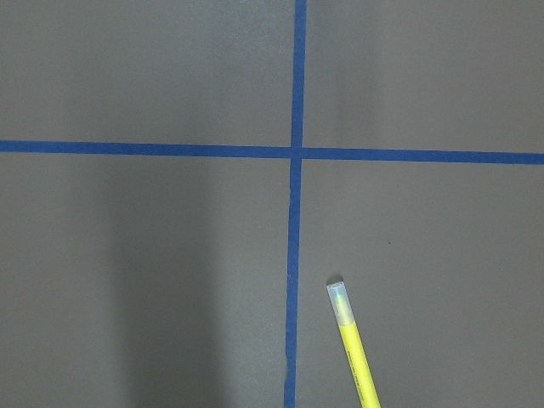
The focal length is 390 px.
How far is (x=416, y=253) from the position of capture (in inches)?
13.93

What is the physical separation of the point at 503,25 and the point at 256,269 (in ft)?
1.014

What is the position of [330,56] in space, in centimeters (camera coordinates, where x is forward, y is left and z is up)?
(34.3, -5.1, 12.8)

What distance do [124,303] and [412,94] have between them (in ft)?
1.036

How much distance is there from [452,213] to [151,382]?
1.018 ft

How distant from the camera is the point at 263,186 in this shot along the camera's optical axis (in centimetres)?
34.7

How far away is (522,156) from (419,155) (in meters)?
0.094

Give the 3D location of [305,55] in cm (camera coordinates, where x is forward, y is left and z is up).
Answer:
(34.3, -2.9, 12.9)

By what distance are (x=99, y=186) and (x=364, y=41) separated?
10.40 inches

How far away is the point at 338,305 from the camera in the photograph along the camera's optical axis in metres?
0.349

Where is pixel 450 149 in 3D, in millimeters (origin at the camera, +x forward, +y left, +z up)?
(351, -160, 48)

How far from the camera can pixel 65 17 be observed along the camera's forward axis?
336mm

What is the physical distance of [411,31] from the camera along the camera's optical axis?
1.130 ft

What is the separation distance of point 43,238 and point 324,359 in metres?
0.272

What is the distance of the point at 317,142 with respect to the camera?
13.65 inches

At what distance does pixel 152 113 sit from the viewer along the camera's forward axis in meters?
0.341

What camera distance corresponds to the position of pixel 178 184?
0.345 m

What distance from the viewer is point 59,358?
34.9cm
